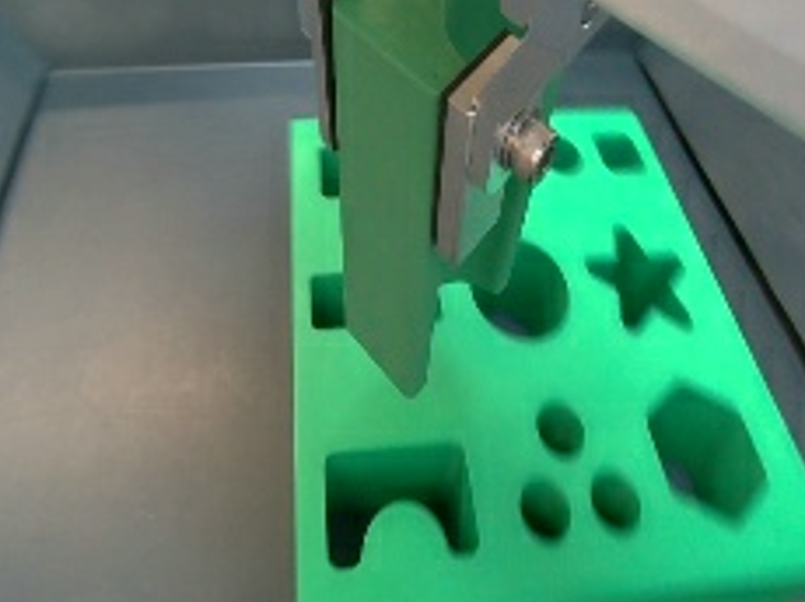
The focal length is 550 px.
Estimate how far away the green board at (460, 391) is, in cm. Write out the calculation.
Real size ~ 22.6 cm
Edges: (296, 398), (762, 379)
Apparent size = sqrt((762 - 296)**2 + (398 - 379)**2) = 466 px
Distance = focal length * real size / apparent size = 550 * 22.6 / 466 = 26.7 cm
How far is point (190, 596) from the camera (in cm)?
25.2
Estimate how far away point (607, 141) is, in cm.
35.7
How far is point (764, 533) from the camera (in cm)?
22.9
